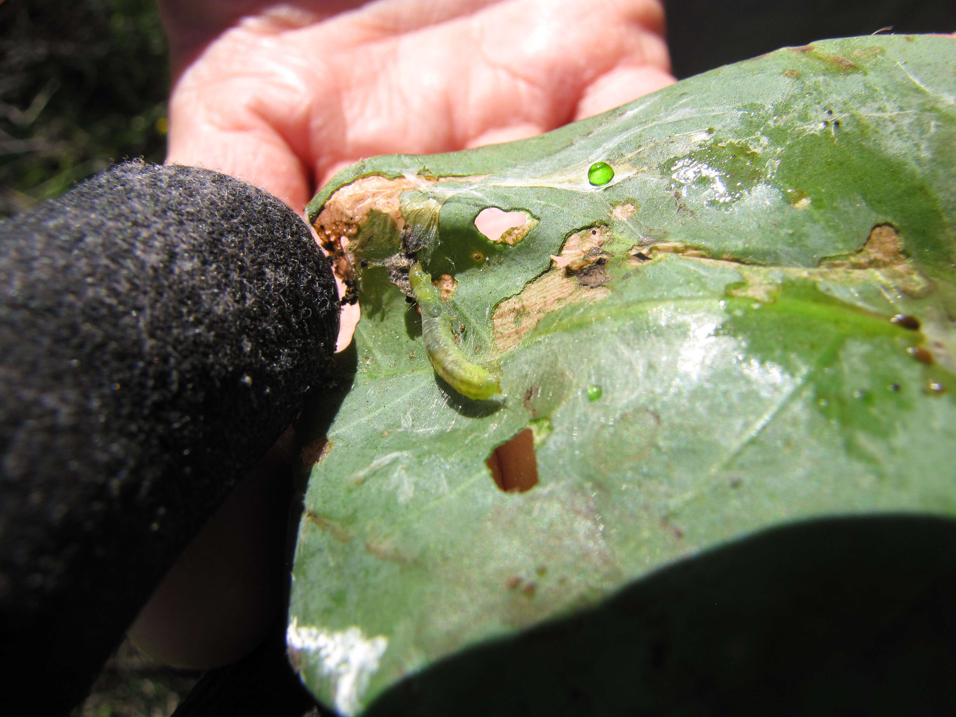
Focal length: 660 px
[request] What's the camera depth reading for the chewed hole in leaf @ 514,464? Report lengths in cm. Return JSON.
[reply] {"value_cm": 4.6}
[request] Quick one: depth of the caterpillar body segment? Report lengths in cm. Return JSON.
[reply] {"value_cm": 5.3}
